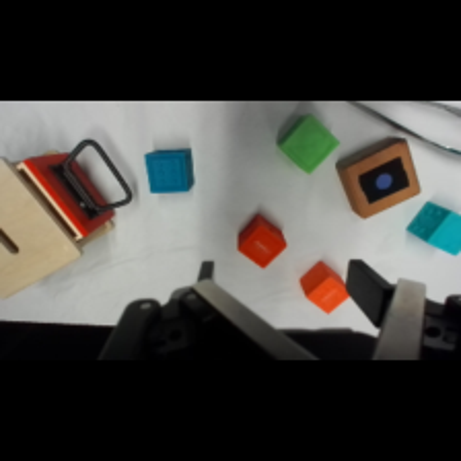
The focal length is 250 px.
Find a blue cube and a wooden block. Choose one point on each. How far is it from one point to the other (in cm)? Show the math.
Blue cube: pixel (169, 171), depth ≈ 34.9 cm
Wooden block: pixel (381, 175), depth ≈ 35.1 cm
Offset across the image ≈ 29.8 cm
Depth offset = 35.1 − 34.9 = 0.2 cm
Total distance = √(offset across the image² + depth offset²) = √(29.8² + 0.2²) = 29.8 cm
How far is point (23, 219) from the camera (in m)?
0.319
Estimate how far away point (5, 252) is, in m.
0.335
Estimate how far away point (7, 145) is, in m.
0.387
